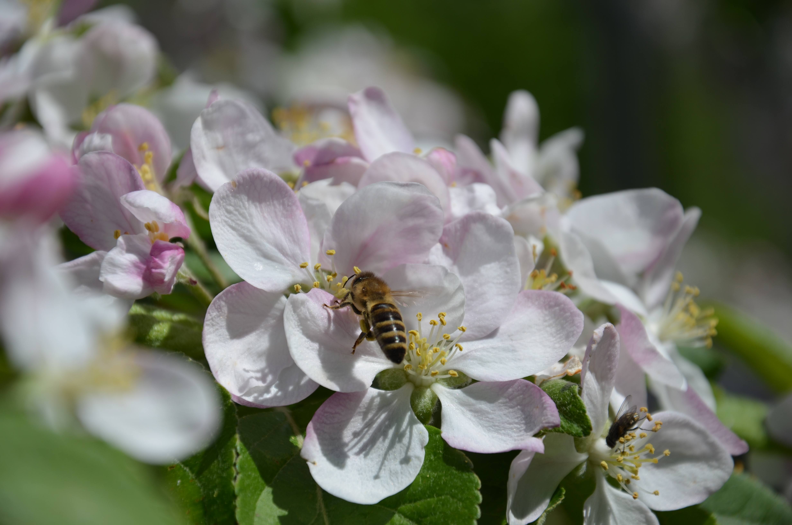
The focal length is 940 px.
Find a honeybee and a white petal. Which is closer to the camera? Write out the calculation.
Honeybee: at (376, 314), depth ≈ 12.6 cm
White petal: at (156, 410), depth ≈ 9.8 cm
Comparison: 9.8 < 12.6
Answer: white petal
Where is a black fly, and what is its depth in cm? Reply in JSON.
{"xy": [622, 422], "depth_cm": 13.0}
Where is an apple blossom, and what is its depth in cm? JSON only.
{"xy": [124, 227], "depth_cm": 13.0}
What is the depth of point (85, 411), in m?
0.096
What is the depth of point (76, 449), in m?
0.091
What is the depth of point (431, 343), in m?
0.137
